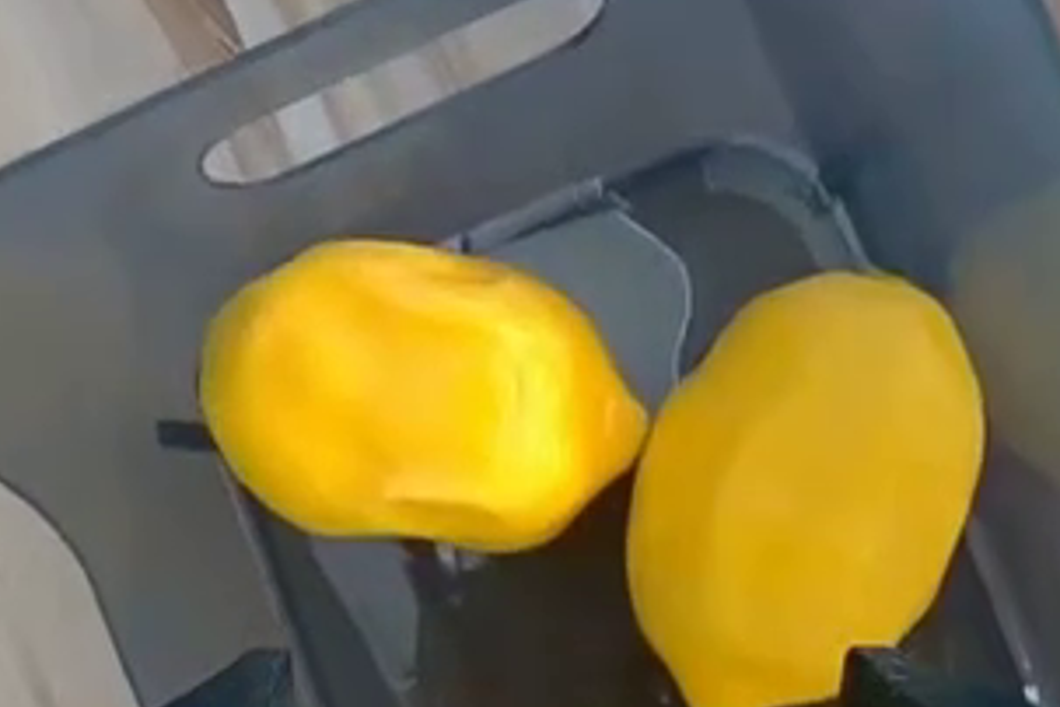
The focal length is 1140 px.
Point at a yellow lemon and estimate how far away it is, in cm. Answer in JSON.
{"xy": [428, 414], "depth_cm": 16.1}
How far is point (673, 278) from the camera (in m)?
0.206
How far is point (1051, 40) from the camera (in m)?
0.196
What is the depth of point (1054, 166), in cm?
19.8
